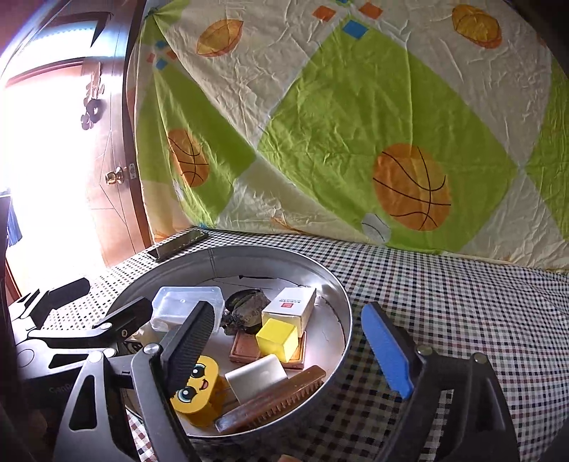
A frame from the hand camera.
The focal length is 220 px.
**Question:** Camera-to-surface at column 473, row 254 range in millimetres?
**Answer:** 329

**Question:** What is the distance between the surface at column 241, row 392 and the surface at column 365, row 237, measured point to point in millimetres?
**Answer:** 375

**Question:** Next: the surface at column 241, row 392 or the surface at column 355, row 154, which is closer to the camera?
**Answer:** surface at column 241, row 392

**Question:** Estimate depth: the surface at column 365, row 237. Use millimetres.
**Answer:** 432

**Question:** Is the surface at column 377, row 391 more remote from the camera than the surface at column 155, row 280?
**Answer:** no

